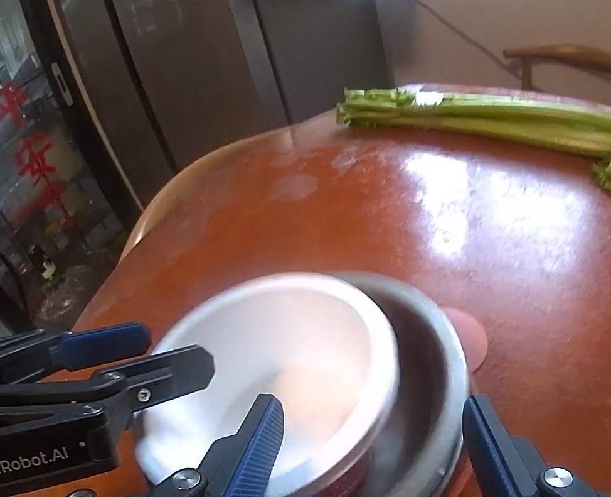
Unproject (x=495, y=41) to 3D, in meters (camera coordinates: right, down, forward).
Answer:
(0.559, -0.684, 0.999)

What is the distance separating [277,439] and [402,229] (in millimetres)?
243

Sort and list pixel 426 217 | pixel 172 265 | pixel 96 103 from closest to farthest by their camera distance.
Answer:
pixel 426 217 < pixel 172 265 < pixel 96 103

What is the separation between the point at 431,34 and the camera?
1109 mm

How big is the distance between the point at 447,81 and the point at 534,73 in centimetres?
30.3

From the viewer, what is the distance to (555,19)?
83.6cm

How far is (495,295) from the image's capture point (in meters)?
0.237

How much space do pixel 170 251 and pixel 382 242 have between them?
231mm

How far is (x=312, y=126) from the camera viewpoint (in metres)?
0.575

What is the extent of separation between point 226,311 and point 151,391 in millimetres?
61

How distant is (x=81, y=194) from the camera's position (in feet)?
5.071

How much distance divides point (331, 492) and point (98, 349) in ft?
0.456

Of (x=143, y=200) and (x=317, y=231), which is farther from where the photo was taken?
(x=143, y=200)

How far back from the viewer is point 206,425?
0.497 ft

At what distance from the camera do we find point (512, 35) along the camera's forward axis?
3.132 feet

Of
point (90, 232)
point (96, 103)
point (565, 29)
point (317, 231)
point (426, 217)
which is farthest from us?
point (90, 232)

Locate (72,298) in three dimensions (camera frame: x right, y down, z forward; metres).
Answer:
(-0.877, 0.147, 1.247)

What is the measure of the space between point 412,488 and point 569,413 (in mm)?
126

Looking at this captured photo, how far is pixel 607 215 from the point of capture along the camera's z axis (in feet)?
0.858

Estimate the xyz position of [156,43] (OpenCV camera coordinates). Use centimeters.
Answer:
(-42.3, -55.7, 89.3)

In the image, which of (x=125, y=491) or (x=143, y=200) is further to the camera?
(x=143, y=200)

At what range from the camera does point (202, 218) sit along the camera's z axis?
0.440 m

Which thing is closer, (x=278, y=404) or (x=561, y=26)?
(x=278, y=404)
